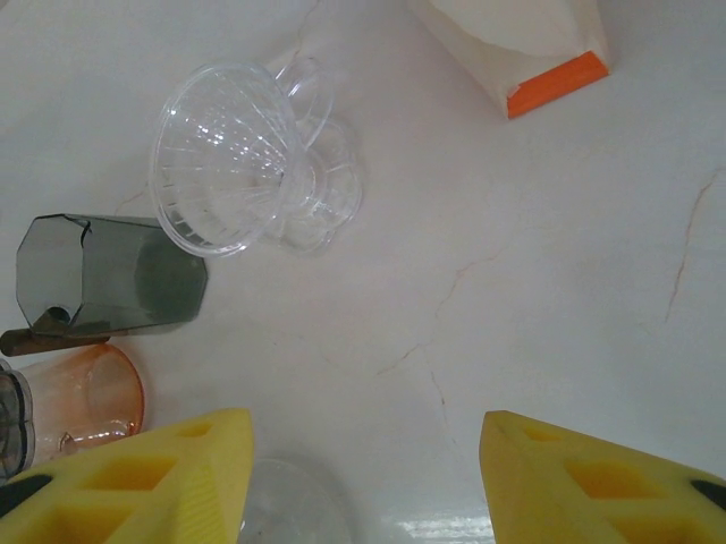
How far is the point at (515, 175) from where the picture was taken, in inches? Approx. 9.6 inches
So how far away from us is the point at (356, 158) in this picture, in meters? Approx. 0.290 meters
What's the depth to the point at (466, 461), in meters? Approx. 0.255 meters
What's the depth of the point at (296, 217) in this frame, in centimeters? Approx. 31.1 centimeters
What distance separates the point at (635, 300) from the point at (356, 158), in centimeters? Approx. 17.9 centimeters
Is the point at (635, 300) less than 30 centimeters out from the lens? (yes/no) Yes
